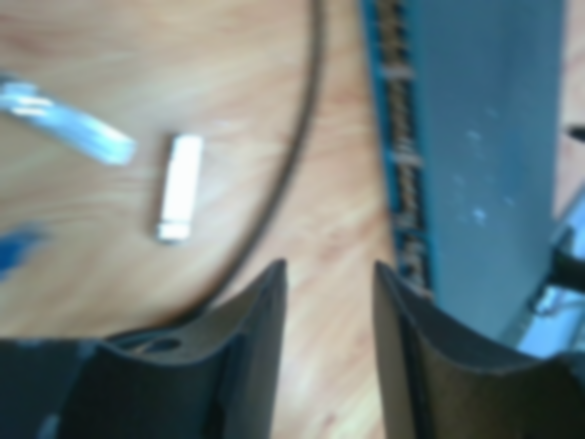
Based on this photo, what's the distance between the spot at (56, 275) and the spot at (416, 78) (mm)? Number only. 250
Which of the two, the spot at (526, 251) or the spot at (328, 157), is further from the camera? spot at (526, 251)
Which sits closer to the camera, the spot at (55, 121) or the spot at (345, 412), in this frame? spot at (55, 121)
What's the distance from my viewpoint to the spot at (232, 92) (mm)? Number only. 237
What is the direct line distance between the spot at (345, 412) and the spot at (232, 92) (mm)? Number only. 303
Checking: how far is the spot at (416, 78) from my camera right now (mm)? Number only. 275
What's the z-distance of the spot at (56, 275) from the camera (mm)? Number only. 200
